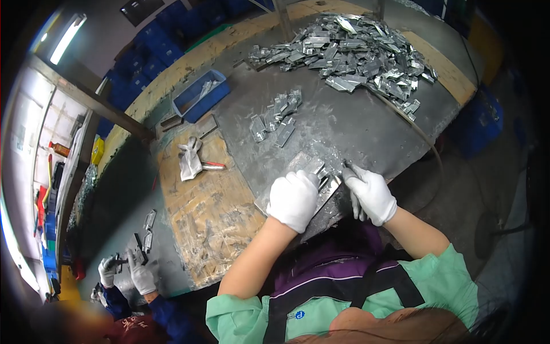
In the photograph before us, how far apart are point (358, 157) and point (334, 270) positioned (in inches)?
10.36

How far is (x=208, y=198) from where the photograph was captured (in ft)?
1.515

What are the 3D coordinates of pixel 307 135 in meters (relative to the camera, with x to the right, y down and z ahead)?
(0.096, -0.122, 0.434)

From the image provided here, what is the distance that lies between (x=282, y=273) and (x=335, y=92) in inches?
21.97

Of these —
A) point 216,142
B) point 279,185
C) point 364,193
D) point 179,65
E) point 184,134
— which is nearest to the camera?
point 364,193

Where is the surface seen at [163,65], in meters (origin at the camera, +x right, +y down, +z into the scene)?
(-1.510, -1.679, 1.746)

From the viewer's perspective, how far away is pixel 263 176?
1.425 ft

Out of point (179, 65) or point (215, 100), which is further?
point (179, 65)

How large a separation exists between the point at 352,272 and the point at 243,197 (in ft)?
0.989

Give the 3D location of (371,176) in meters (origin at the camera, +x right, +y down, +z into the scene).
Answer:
(0.172, -0.011, 0.264)

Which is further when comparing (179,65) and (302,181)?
(179,65)

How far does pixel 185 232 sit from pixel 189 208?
0.235 feet

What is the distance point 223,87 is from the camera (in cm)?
52.4

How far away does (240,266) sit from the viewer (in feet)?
0.924

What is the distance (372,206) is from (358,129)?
0.246 m

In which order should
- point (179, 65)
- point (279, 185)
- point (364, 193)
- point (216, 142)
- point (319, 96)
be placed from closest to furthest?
point (364, 193)
point (279, 185)
point (319, 96)
point (216, 142)
point (179, 65)

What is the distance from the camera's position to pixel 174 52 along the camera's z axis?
1.683m

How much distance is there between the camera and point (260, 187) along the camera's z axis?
42.8cm

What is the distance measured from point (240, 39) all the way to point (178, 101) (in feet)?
1.550

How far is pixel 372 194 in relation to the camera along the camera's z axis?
0.248 metres

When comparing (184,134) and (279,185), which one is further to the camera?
(184,134)

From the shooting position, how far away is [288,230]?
275 millimetres

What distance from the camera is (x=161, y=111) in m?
0.654
